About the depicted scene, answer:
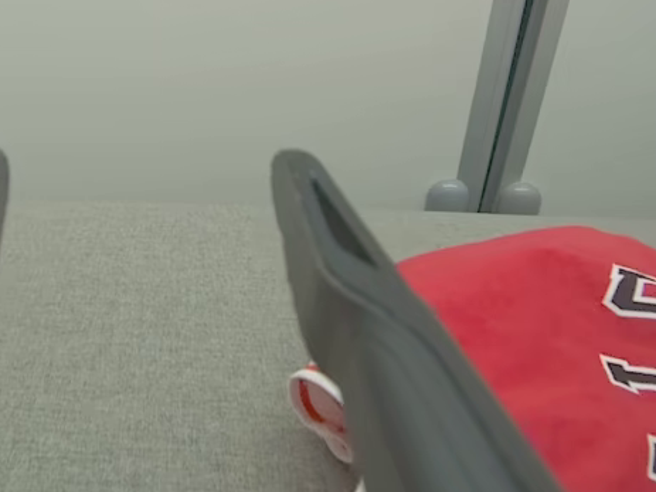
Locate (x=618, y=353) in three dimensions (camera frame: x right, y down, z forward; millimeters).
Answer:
(97, 35, 274)

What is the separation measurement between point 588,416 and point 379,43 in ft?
1.577

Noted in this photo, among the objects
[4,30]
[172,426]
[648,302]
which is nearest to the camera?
[172,426]

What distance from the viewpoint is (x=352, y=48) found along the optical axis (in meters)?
0.660

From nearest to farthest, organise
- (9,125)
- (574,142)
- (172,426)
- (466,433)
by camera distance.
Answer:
(466,433)
(172,426)
(9,125)
(574,142)

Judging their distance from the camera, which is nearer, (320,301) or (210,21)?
(320,301)

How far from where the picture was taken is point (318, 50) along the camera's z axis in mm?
656

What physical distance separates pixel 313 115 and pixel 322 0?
11.5 cm

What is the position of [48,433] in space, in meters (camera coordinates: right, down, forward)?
(-0.101, 0.070, 0.253)

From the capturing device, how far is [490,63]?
0.692 meters

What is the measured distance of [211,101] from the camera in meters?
0.669

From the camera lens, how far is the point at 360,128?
0.707m

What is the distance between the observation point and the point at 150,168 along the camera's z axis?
0.700 m

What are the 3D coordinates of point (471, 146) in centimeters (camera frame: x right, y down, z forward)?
(14.0, -10.0, 73.9)

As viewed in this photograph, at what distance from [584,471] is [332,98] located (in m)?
0.501

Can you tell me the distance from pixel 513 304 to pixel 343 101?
0.445 m

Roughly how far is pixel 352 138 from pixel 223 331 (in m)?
0.427

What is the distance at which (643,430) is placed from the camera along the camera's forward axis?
0.255 metres

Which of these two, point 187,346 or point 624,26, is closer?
point 187,346

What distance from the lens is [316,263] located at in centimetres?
8.7

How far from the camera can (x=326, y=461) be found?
0.263 metres

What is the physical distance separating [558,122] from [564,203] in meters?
0.091
